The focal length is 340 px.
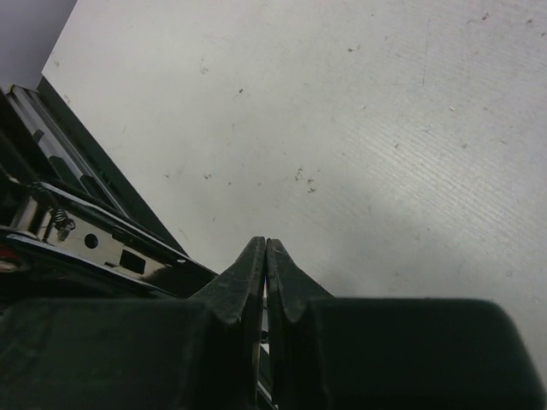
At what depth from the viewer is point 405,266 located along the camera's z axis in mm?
209

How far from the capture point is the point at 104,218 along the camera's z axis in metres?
0.10

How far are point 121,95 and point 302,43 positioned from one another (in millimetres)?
223

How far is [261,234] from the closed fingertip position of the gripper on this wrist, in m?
0.12

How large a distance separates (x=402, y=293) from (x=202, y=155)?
0.660ft

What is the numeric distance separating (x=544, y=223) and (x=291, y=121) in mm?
174

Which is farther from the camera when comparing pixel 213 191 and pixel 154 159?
pixel 154 159

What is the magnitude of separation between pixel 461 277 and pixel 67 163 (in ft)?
1.39

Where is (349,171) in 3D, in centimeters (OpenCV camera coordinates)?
(5.4, -2.3, 23.6)

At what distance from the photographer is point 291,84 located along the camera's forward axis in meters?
0.27

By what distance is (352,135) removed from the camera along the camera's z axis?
238mm

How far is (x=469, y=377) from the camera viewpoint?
0.03 metres

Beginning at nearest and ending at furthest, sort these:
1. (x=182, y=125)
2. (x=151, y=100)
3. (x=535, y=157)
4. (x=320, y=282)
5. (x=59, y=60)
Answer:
(x=535, y=157) < (x=320, y=282) < (x=182, y=125) < (x=151, y=100) < (x=59, y=60)

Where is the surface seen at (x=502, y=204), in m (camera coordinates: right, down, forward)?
(0.131, 0.000, 0.189)

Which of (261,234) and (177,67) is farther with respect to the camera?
(177,67)

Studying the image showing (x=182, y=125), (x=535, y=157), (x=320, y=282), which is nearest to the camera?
(x=535, y=157)

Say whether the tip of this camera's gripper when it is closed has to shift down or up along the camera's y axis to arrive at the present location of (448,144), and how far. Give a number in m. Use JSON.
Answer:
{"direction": "up", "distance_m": 0.055}

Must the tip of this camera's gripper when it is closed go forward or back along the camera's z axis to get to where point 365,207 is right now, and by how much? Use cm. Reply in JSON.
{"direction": "forward", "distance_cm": 7.7}

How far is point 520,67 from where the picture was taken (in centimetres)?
19.4

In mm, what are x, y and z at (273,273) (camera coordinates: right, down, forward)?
(1, 21, 102)

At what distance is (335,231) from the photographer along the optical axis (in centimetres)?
23.5

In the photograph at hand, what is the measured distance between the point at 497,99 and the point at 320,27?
139 millimetres

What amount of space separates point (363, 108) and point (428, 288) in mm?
127

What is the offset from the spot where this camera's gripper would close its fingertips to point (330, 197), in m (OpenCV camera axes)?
(0.045, -0.023, 0.091)

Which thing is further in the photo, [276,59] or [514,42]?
[276,59]

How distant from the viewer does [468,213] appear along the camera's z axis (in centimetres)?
19.7

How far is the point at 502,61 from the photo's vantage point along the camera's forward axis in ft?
0.65
